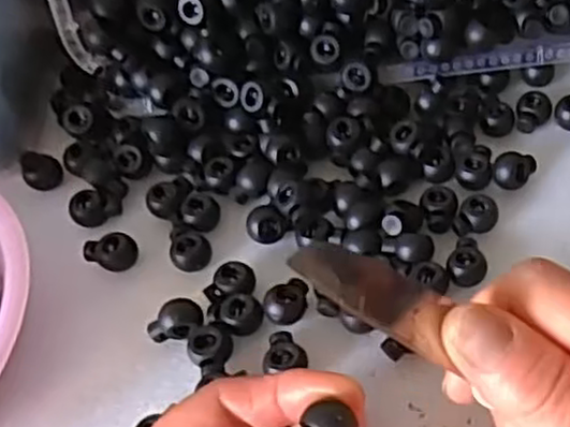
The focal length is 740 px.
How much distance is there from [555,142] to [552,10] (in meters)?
0.064

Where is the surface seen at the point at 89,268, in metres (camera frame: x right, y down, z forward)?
(-0.083, 0.026, 0.364)

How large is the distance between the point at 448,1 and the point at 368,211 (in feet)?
0.358

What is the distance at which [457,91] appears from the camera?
38.2cm

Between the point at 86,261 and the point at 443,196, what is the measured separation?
0.538 feet

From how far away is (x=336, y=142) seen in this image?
1.189 feet

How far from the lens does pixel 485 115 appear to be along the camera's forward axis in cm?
37.1

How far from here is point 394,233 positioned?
329 mm

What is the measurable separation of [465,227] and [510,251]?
0.076 feet

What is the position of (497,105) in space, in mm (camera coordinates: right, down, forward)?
(109, -55, 371)

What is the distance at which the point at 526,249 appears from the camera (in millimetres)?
323

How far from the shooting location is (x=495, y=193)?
34.7 cm

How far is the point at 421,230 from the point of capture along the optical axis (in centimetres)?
33.4

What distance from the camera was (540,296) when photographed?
0.195 metres

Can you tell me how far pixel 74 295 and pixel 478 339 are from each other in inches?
8.67

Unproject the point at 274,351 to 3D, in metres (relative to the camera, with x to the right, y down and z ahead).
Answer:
(-0.002, 0.056, 0.307)

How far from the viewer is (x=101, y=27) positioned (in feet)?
1.310
